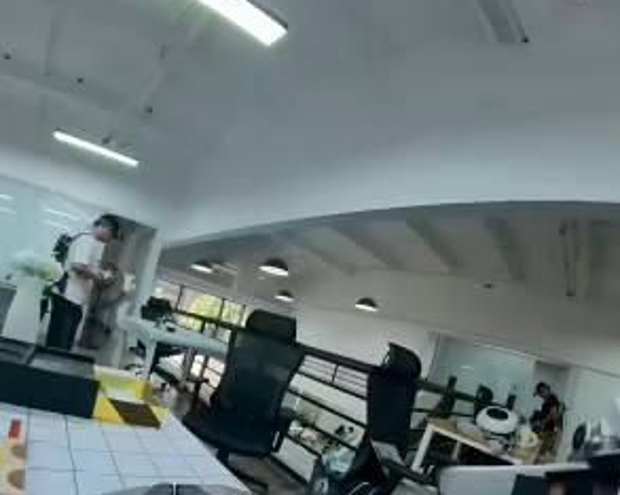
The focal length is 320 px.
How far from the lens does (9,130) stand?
351.6 centimetres

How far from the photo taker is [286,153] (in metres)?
3.76

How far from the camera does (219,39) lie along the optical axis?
3.21 meters

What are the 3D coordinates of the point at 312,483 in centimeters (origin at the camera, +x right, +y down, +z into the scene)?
(13.3, 152.5, 183.9)

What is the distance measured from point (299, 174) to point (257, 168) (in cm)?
82.6

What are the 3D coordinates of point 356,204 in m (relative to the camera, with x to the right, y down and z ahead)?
(0.387, -0.359, 2.876)

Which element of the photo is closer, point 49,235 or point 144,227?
point 49,235

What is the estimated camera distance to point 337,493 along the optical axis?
171.0 cm

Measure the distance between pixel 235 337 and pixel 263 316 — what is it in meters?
0.23

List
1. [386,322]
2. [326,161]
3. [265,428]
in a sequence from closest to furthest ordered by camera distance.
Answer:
[265,428] < [326,161] < [386,322]

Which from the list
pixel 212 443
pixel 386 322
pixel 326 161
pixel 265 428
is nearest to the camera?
pixel 212 443

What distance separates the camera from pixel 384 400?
1693 mm

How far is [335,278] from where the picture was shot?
601.8 centimetres

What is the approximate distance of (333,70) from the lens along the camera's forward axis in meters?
3.54

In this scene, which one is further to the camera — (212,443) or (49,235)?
(49,235)

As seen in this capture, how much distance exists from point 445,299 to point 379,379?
354.4 centimetres

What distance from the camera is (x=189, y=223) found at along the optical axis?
501.4 centimetres

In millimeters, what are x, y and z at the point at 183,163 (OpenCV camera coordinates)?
(-2139, -1580, 5512)

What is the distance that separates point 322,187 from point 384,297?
2794mm

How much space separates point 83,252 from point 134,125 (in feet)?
10.02

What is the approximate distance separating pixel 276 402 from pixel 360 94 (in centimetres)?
285.1

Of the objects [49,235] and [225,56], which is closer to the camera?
[225,56]

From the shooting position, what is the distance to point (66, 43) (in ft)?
9.60
